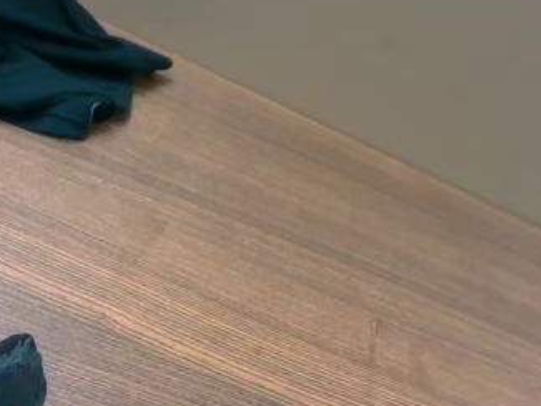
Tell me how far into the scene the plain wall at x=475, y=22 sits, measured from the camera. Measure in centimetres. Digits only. 52.8
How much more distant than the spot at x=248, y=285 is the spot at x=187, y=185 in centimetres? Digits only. 6.1
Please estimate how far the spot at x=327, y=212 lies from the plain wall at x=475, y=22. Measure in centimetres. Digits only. 25.5
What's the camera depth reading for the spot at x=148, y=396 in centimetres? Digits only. 27.5
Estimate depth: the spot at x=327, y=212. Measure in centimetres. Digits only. 47.5
